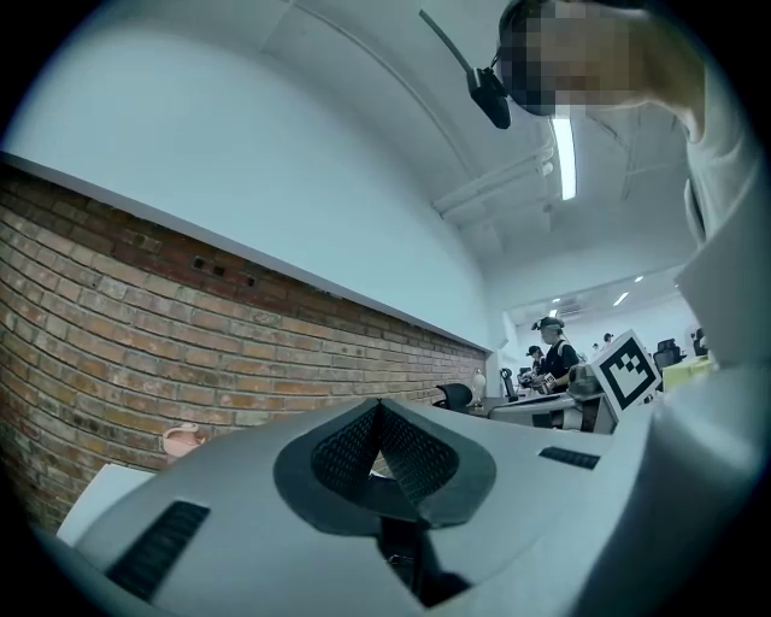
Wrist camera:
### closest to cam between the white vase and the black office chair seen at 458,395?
For the white vase versus the black office chair seen at 458,395, closer to the camera is the black office chair.

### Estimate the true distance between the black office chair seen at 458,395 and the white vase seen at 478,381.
The estimated distance from the white vase seen at 478,381 to the black office chair seen at 458,395 is 0.876 m.

